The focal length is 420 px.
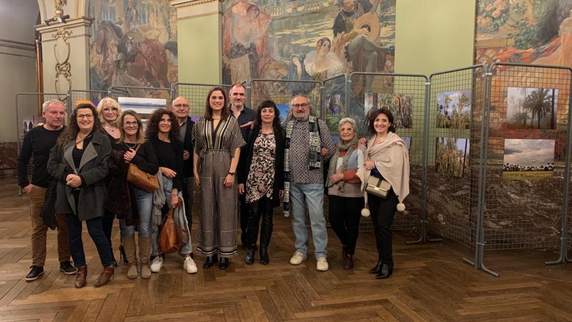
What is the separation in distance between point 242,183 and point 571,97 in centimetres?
384

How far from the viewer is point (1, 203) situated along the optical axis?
8.29m

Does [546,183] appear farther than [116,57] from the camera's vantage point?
No

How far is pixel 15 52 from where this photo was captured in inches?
530

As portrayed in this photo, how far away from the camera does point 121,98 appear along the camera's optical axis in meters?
7.40

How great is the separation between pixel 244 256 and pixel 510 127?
10.8 ft

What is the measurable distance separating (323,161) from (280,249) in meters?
1.41

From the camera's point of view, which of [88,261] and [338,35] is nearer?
[88,261]

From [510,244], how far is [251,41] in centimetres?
600

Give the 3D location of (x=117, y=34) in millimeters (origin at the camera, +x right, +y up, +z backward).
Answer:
(-4452, 3328, -10992)

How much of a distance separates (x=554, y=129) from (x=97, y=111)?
480 cm

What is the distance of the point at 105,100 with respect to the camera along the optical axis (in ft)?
13.4

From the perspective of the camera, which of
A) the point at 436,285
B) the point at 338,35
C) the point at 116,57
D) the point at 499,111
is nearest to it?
the point at 436,285

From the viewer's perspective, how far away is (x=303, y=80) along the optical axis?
746cm

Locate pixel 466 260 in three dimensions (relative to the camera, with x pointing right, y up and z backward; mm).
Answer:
(2074, -1140, -4797)

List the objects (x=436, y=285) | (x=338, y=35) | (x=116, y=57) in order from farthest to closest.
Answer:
1. (x=116, y=57)
2. (x=338, y=35)
3. (x=436, y=285)

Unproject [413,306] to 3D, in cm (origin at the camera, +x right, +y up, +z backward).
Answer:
(109, -125, -358)

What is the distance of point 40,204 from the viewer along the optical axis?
4105mm

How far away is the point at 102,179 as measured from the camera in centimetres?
383

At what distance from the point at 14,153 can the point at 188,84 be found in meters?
9.43

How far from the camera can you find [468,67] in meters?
4.64

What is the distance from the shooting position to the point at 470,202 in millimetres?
5496

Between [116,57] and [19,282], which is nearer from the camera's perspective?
[19,282]
